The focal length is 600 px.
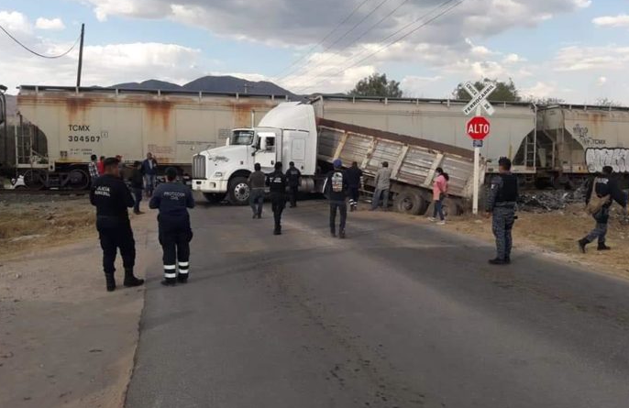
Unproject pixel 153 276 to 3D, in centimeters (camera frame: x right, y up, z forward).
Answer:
(-235, -106, 871)

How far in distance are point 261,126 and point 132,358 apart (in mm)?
16555

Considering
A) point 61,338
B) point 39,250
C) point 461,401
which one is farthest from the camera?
point 39,250

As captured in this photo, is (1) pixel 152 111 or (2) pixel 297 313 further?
(1) pixel 152 111

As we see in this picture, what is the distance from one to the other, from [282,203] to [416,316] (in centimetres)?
721

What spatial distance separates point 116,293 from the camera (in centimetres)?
771

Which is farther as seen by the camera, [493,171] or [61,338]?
[493,171]

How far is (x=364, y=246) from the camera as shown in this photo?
11.5 metres

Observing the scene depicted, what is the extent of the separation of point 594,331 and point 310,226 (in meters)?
9.12

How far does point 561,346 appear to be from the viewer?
18.2 feet

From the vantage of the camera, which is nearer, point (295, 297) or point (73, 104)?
point (295, 297)

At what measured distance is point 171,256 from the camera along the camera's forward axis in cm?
804

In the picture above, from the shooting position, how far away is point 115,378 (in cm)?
482

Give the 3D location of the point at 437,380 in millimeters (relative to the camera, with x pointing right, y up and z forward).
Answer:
(963, -1375, 4674)

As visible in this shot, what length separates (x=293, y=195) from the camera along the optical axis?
20088mm

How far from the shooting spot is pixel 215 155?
19717mm

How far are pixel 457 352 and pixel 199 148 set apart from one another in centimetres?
2059

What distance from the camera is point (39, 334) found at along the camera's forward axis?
5.98 meters

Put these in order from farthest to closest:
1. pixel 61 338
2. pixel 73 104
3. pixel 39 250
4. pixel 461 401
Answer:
pixel 73 104, pixel 39 250, pixel 61 338, pixel 461 401

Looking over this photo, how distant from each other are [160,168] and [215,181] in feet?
19.5

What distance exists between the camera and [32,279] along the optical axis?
8.56 m

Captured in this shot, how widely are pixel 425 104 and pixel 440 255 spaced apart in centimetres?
1596

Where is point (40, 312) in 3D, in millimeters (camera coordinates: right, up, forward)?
(-3127, -1236, 6800)
